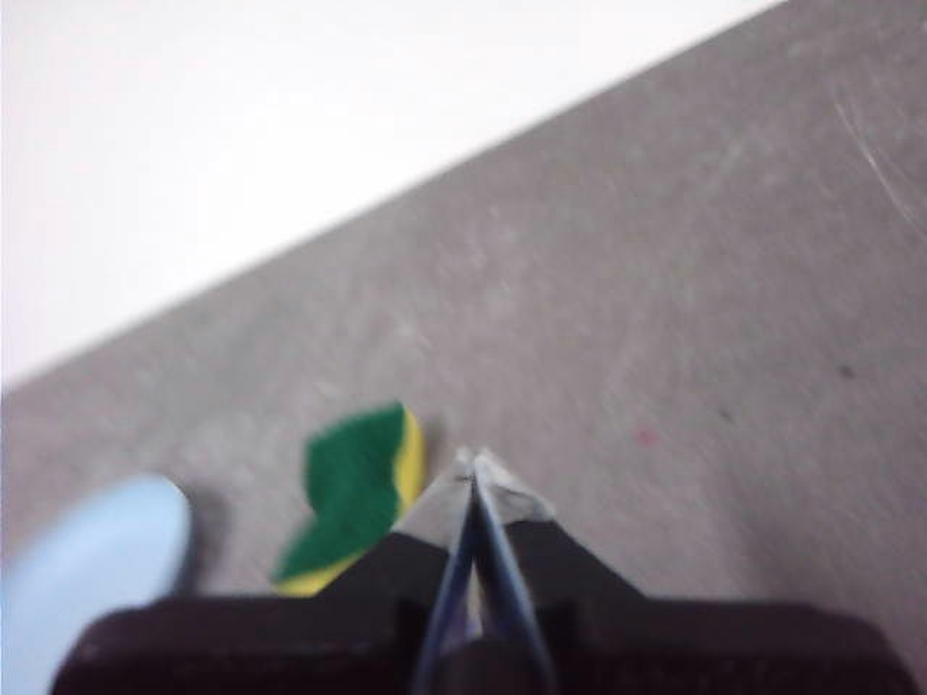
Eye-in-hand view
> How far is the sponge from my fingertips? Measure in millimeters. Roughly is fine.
About 218 millimetres
